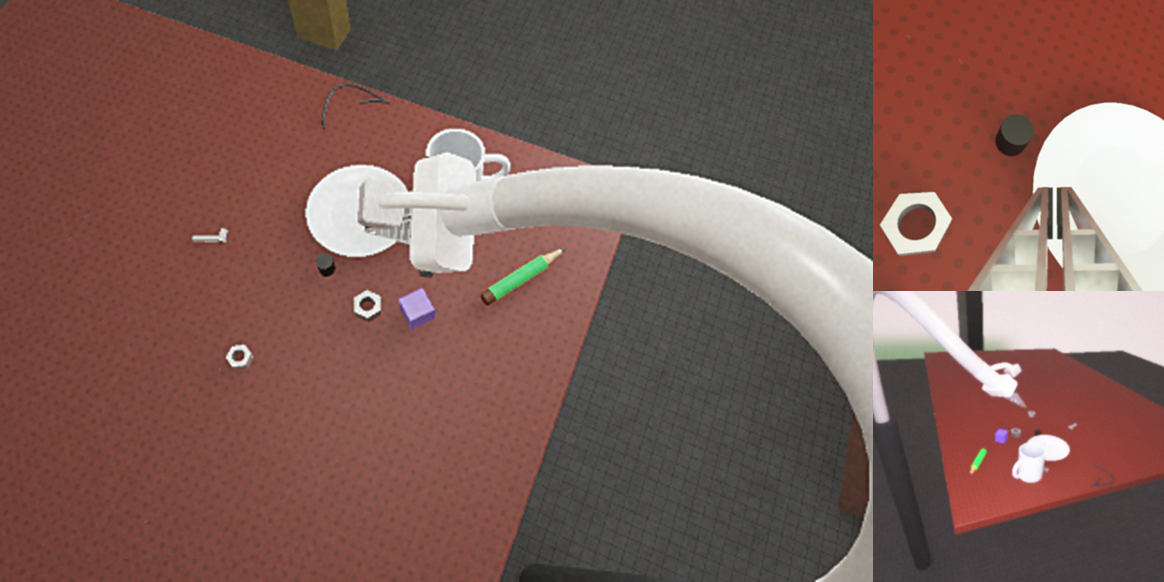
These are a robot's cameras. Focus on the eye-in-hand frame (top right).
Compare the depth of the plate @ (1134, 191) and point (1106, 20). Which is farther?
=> point (1106, 20)
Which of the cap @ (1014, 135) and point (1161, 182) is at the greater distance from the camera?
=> point (1161, 182)
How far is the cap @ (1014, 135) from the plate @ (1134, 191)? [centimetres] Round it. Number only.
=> 10
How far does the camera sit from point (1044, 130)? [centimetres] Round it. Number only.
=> 26
